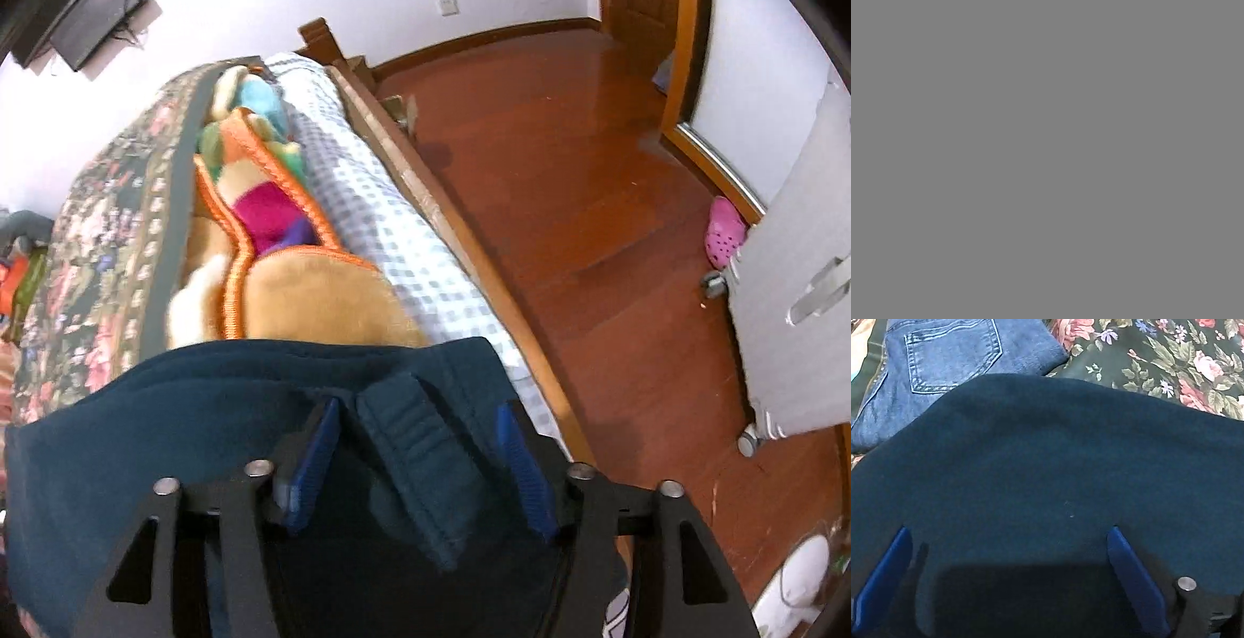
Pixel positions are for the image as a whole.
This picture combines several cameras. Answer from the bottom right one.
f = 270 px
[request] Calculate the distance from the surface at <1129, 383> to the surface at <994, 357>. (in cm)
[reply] about 13.4 centimeters
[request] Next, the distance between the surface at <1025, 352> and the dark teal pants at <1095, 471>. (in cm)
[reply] about 13.9 centimeters
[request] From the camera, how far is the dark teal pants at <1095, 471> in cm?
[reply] about 13.5 centimeters
